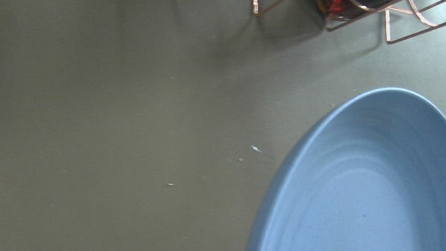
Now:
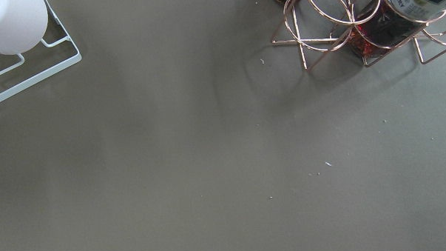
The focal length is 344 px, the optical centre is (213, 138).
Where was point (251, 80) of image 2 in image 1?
[177, 9]
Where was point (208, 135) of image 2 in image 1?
[97, 77]
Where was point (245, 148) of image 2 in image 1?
[150, 107]
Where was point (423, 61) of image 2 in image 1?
[389, 41]
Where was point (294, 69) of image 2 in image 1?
[239, 10]
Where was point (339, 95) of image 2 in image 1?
[287, 60]
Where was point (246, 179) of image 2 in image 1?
[143, 152]
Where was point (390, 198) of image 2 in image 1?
hidden
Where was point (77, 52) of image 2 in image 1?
out of view
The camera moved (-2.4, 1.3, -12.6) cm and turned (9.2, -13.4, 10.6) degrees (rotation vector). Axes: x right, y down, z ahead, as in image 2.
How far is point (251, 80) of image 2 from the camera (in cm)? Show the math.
In image 1: (177, 9)
Lens distortion: small
With the camera's turn undone = (177, 9) rotated by (-9.2, 13.4, -10.6) degrees = (240, 70)
Shift in x = 240 - 251 = -11 px
Pixels from centre = 240 - 213 = 27 px
Depth = (focal length · move right - pixels from centre · move ahead) / shift = (344 · (-2.4) - 27 · (-12.6)) / (-11) = (-825.6 - (-340.2)) / (-11) = -485.4 / (-11) = 44.1 cm
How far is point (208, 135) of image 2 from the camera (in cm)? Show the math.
In image 1: (97, 77)
Lens distortion: small
With the camera's turn undone = (97, 77) rotated by (-9.2, 13.4, -10.6) degrees = (178, 148)
Shift in x = 178 - 208 = -30 px
Pixels from centre = 178 - 213 = -35 px
Depth = (focal length · move right - pixels from centre · move ahead) / shift = (344 · (-2.4) - (-35) · (-12.6)) / (-30) = (-825.6 - 441) / (-30) = -1266.6 / (-30) = 42.2 cm
